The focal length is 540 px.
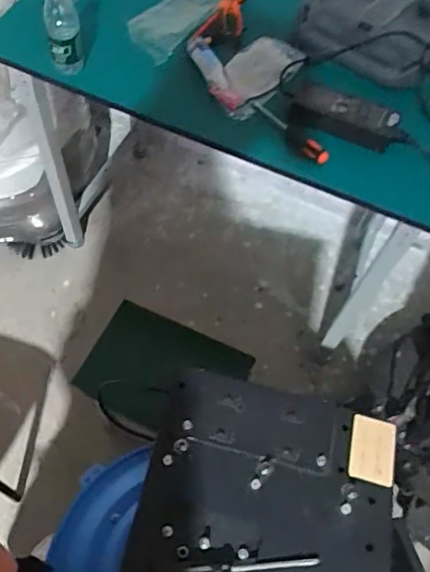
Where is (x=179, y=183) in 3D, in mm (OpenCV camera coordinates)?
(-129, -375, 1956)

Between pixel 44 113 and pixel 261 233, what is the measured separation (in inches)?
31.48

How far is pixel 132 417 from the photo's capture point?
59.8 cm

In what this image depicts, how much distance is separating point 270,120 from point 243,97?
75 mm

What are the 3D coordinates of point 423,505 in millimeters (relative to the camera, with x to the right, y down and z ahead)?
(490, 515, 1311)

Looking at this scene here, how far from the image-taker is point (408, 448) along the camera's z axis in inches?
50.88

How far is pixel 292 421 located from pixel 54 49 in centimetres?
81.3

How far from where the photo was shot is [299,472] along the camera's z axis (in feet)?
1.663

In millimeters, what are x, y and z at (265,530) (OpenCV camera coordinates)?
(44, 216, 483)

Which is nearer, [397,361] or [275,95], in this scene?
[275,95]

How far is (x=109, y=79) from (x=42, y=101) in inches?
13.71

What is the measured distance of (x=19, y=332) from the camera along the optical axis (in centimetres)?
158.3

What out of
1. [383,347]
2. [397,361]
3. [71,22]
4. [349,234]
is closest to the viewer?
[71,22]

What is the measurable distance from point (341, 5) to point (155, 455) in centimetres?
97.0

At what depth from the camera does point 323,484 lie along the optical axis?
1.653ft

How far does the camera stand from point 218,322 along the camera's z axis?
1653 mm

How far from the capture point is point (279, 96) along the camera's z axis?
1.026m

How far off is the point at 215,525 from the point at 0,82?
1.163 m

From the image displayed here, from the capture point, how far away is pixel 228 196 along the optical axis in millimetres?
1872

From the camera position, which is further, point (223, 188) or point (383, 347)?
point (223, 188)

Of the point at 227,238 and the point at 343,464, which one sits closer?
the point at 343,464

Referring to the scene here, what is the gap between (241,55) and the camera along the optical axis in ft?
3.571

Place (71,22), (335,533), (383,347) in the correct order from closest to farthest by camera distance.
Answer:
(335,533) < (71,22) < (383,347)
